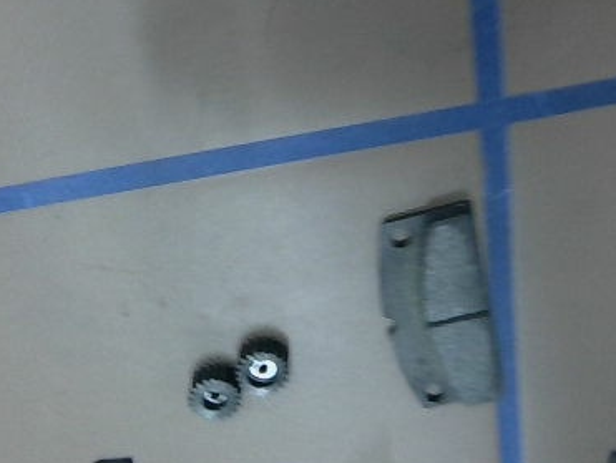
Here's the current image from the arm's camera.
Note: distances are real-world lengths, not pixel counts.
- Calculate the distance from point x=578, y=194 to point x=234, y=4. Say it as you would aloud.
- one hundred forty-five millimetres
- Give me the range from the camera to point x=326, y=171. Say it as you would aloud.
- two hundred eighty-two millimetres
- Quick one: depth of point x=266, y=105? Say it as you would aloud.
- two hundred seventy millimetres
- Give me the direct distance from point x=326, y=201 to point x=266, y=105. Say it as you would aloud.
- forty-three millimetres
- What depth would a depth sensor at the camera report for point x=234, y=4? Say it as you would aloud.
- two hundred fifty-five millimetres
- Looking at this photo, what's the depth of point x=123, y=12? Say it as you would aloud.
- two hundred fifty-four millimetres
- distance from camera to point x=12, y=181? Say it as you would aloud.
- two hundred seventy-nine millimetres
